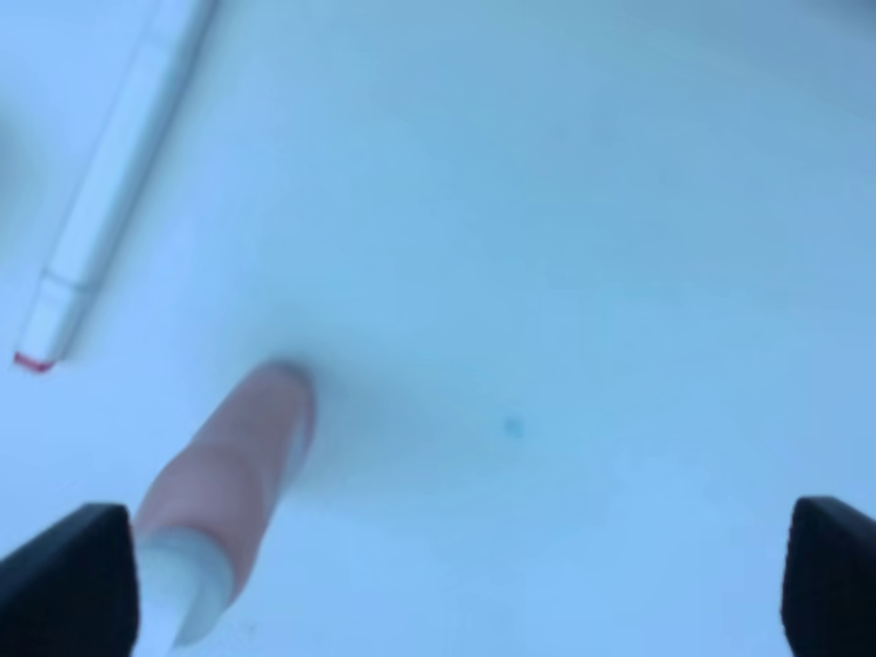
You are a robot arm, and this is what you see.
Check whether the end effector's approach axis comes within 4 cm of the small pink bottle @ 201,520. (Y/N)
N

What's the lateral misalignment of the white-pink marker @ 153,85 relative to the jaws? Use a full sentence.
To be in line with the white-pink marker @ 153,85, the fingertips should slide 9 cm to the left.

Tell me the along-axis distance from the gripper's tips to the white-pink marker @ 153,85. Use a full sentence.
To be level with the white-pink marker @ 153,85, the gripper must still advance 18 cm.

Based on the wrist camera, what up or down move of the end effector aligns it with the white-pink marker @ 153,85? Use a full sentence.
The end-effector-frame vertical offset from the gripper line to the white-pink marker @ 153,85 comes out to 4 cm up.

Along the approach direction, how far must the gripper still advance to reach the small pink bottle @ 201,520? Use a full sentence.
Measured along the approach axis, the fingertips are short of the small pink bottle @ 201,520 by 8 cm.

